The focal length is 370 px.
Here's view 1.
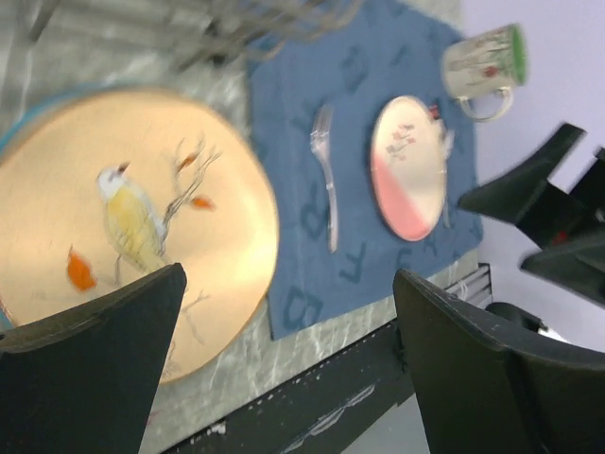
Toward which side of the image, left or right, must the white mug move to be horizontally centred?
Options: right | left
left
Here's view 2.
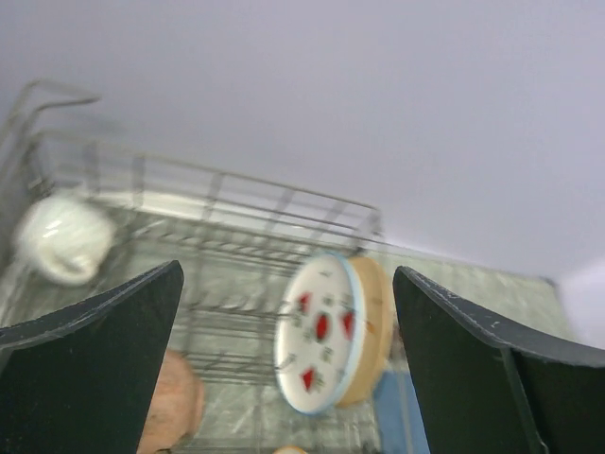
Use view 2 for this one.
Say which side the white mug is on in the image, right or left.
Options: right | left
left
